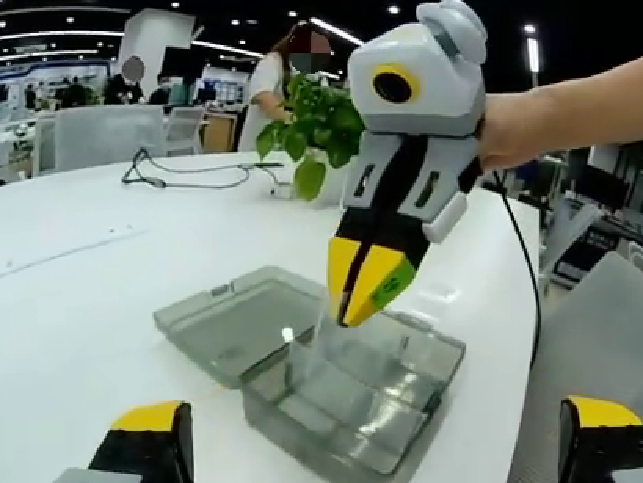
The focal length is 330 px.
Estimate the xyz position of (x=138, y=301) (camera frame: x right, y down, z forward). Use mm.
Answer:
(-206, 63, 325)

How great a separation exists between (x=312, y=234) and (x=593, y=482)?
0.56m

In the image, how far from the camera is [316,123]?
68.8 centimetres

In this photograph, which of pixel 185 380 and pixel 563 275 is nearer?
pixel 185 380

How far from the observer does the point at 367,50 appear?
0.16 metres

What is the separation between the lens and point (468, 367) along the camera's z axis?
0.984 ft

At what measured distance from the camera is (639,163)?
3223 millimetres

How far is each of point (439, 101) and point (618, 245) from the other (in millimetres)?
2932

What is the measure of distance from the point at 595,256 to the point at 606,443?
118.68 inches

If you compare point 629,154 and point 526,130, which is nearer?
point 526,130

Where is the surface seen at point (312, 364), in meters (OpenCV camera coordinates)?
(-0.008, 0.090, 0.233)

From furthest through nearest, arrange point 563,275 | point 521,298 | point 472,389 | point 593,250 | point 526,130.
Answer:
point 563,275 → point 593,250 → point 521,298 → point 472,389 → point 526,130

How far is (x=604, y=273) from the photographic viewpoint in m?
0.31

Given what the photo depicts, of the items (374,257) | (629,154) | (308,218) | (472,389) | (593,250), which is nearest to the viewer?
(374,257)

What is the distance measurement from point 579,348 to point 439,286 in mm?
233

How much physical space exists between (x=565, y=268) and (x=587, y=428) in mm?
3036

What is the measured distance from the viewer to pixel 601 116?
0.18m

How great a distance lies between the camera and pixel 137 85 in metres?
3.20

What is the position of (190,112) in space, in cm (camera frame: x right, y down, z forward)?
(-118.1, -113.0, 260.0)

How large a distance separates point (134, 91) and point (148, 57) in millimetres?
1731

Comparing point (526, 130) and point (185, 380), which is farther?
point (185, 380)

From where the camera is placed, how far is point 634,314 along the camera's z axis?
21.9cm

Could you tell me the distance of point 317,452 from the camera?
16.7 centimetres
